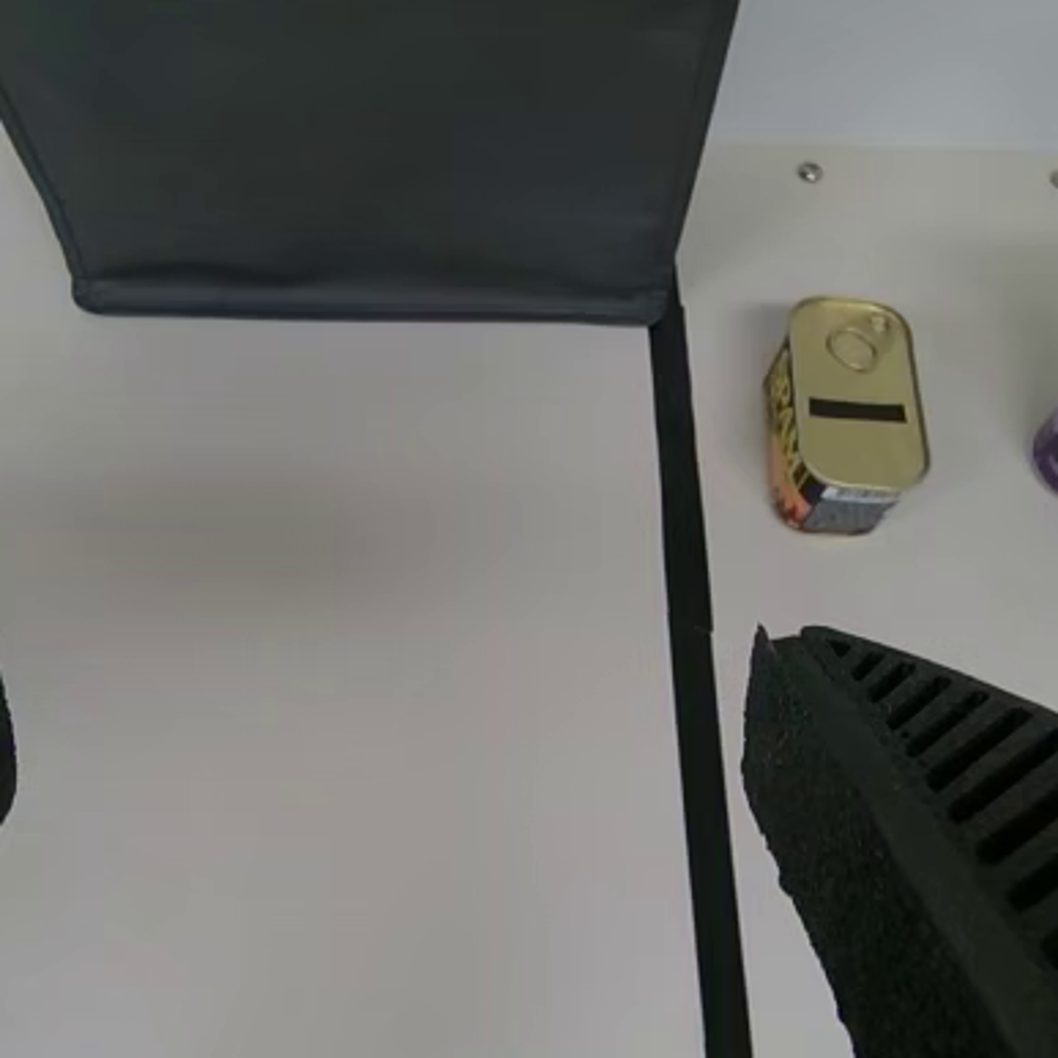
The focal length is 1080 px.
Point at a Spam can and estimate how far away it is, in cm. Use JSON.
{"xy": [846, 403], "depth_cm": 47.1}
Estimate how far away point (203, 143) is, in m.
0.452
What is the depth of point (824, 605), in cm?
48.2
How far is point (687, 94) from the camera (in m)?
0.427
